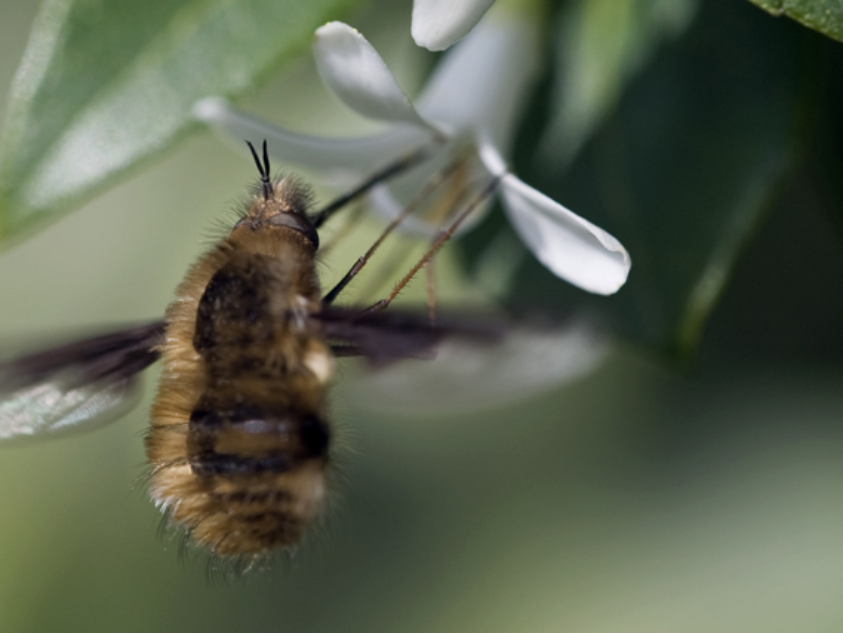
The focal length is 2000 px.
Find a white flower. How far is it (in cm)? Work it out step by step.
Position in the image: (454, 128)
Endpoints: (208, 98), (628, 258)
Apparent size = √((628 − 208)² + (258 − 98)²) = 449 px
Physical size ≈ 1.6 cm
Depth = focal length × physical size / apparent size = 2000 × 1.6 / 449 = 7.1 cm
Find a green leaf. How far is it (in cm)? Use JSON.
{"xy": [180, 11], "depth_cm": 7.6}
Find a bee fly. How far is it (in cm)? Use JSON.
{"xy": [211, 375], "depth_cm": 6.4}
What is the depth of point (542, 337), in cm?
6.1
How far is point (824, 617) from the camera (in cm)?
9.6
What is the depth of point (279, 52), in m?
0.074
